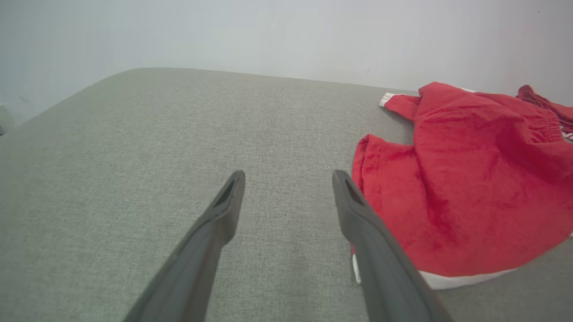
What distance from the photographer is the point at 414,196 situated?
201mm

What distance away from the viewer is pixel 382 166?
23.5cm

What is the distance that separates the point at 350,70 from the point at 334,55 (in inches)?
2.54

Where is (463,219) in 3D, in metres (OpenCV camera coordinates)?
(0.150, 0.041, 0.179)

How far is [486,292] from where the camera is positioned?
0.162 metres

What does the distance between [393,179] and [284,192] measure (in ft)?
0.368

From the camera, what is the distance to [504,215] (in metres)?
0.194

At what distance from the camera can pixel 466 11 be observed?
502 mm

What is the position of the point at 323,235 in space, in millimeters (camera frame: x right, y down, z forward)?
(31, 54, 182)

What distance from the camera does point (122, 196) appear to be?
191 millimetres

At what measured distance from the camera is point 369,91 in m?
0.417

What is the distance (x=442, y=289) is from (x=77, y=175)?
0.338 metres

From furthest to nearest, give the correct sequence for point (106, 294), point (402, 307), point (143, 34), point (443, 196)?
point (143, 34), point (443, 196), point (106, 294), point (402, 307)

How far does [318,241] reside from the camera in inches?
7.05

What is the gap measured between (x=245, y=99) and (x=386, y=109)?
22.3 centimetres

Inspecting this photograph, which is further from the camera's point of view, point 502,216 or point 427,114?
point 427,114

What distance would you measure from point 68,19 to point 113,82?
0.346 m

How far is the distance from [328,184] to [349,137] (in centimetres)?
8.8

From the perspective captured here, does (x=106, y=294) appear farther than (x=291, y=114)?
No

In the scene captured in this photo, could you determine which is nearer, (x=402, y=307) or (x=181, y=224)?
(x=402, y=307)

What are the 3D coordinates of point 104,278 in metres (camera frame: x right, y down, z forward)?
(-0.131, 0.077, 0.149)

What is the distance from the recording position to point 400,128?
301mm

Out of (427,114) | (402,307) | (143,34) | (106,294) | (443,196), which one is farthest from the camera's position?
(143,34)
